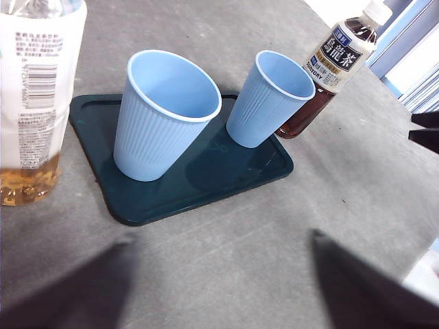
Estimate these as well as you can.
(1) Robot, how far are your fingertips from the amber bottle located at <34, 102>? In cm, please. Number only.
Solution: 14.9
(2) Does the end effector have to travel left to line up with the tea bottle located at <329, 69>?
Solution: No.
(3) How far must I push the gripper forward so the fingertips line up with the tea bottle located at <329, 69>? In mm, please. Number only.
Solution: 332
